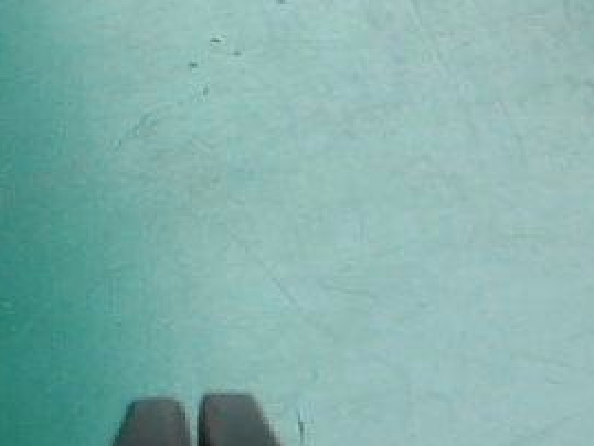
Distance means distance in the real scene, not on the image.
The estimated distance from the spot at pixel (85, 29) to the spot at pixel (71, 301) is 10.7 cm.
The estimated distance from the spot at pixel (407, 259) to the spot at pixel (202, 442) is 24.4 cm.
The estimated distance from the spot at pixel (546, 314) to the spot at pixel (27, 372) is 15.6 cm.
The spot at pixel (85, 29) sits 38.6 cm from the camera.
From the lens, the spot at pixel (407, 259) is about 34.4 cm away.
